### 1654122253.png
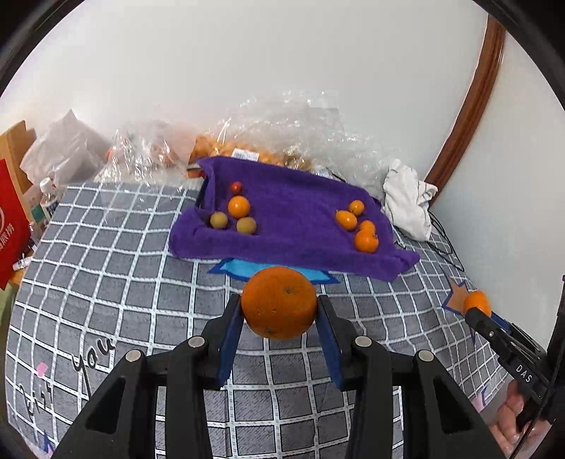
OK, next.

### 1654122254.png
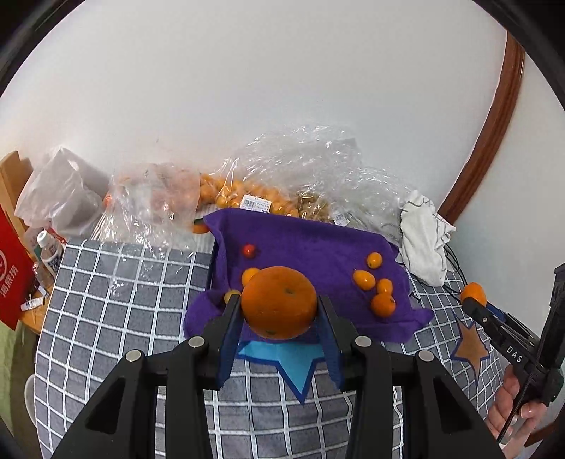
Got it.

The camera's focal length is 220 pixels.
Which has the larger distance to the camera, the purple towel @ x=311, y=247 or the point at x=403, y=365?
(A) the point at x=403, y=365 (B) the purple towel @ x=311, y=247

B

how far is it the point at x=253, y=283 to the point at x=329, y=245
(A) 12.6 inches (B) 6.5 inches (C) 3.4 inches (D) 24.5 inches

A

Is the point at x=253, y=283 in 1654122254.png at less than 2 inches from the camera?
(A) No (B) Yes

A

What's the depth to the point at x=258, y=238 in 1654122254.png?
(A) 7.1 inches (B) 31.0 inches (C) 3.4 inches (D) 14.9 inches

D

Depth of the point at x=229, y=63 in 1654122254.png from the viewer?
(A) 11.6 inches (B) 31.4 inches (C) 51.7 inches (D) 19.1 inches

A

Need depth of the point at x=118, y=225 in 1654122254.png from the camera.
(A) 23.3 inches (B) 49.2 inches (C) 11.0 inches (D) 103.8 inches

C

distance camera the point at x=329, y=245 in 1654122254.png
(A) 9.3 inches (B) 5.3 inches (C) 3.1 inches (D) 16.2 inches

D

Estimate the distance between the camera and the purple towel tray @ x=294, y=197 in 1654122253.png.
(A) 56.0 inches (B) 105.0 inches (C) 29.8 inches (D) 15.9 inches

D

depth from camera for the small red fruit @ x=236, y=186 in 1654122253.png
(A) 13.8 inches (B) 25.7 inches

A

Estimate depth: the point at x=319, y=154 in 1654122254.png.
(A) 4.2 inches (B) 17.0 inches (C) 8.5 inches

B

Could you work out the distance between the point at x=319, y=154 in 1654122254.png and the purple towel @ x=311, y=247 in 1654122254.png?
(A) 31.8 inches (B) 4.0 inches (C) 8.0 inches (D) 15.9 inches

C

